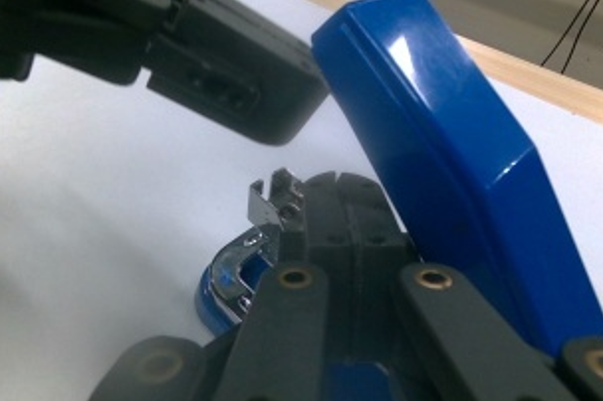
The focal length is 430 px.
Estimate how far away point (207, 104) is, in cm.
9.8
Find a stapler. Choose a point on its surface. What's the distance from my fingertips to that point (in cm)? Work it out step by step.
Where the fingertips would meet: pixel (335, 207), depth ≈ 11.2 cm
Stapler: pixel (455, 143), depth ≈ 8.3 cm
Forward = object depth − fingertip depth = 8.3 − 11.2 = -2.9 cm
Right of the fingertips ≈ 2.1 cm
Down from the fingertips ≈ -1.4 cm
Straight-line distance = √(forward² + right² + down²) = √((-2.9)² + 2.1² + (-1.4)²) = 3.8 cm
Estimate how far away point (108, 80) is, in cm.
8.8
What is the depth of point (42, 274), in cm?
14.6
